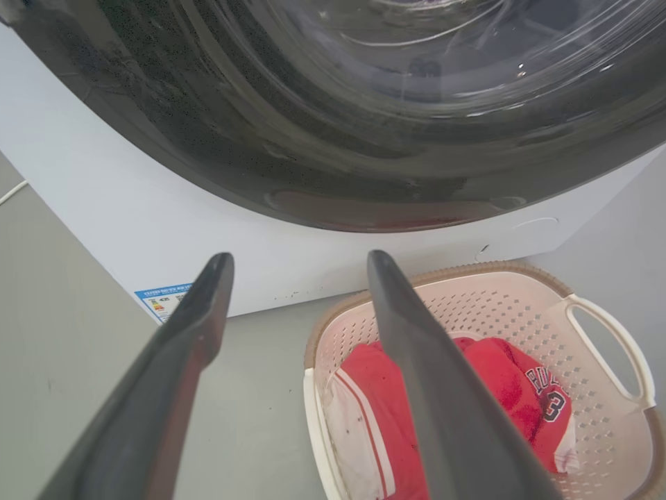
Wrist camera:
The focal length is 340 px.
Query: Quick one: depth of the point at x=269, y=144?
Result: The depth is 21.1 cm.
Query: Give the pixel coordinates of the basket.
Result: x=492, y=305
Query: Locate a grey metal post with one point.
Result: This image doesn't seem to have a grey metal post in it.
